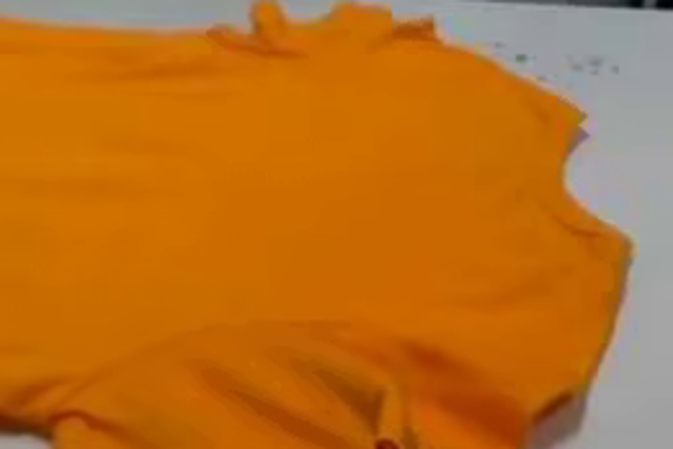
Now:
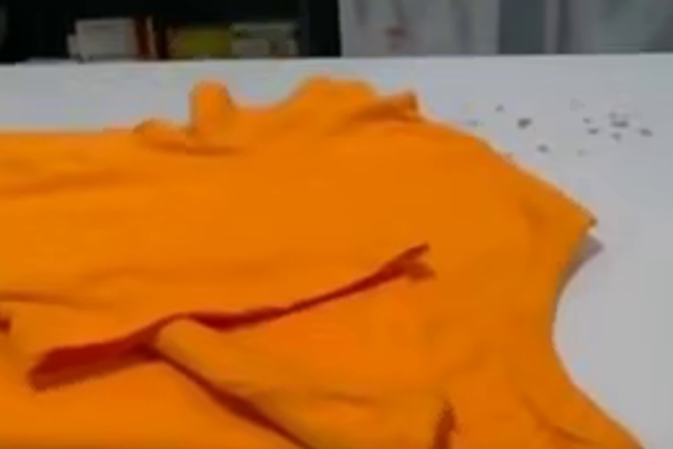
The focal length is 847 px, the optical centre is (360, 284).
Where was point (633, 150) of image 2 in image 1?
[605, 89]
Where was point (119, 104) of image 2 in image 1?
[170, 16]
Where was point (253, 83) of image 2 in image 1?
[295, 2]
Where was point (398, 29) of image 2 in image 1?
out of view
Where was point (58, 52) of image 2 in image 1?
out of view
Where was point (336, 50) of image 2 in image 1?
out of view
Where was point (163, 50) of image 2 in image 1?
out of view
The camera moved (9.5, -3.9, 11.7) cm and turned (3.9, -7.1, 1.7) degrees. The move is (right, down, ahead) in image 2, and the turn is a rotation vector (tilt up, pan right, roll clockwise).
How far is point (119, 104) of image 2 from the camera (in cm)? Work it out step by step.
Same point in image 1: (170, 16)
Lens distortion: small
Without the rotation = (170, 16) rotated by (-3.9, 7.1, -1.7) degrees = (274, 87)
Disparity in x = 274 − 119 = 155 px
Pixels from centre = 274 − 360 = -86 px
Depth = (focal length × move right − pixels from centre × move ahead) / disparity = (847 × 9.5 − (-86) × 11.7) / 155 = (8046.5 − (-1006.2)) / 155 = 9052.7 / 155 = 58.4 cm
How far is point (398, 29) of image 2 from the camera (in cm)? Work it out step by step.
Same point in image 1: out of view, so can't triangulate
Depth ≈ 161.2 cm
